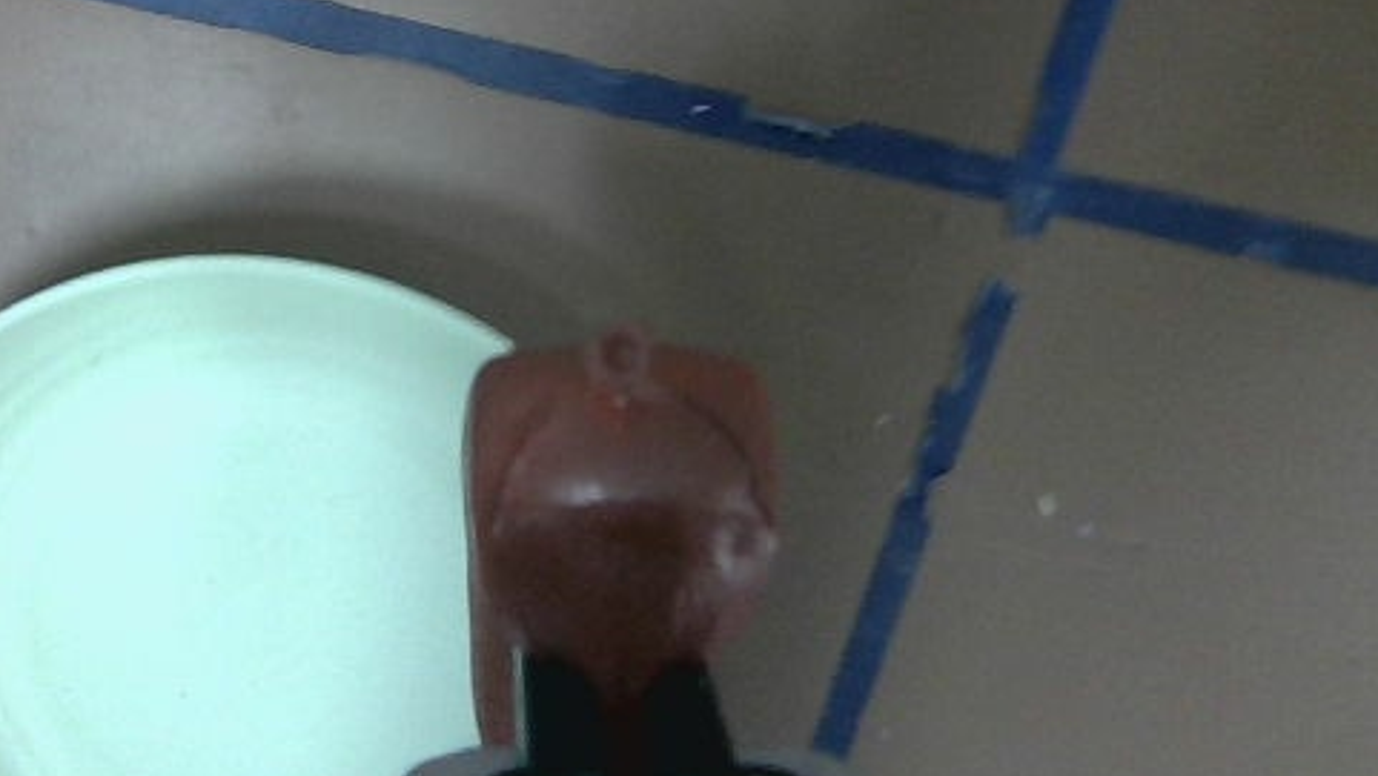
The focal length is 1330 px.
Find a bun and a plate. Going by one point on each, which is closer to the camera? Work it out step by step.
Bun: pixel (623, 491), depth: about 13.9 cm
Plate: pixel (153, 594), depth: about 31.2 cm
Depths: 13.9 < 31.2
Answer: bun
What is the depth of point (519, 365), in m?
0.15
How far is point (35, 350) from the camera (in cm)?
28.6
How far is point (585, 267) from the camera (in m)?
0.29
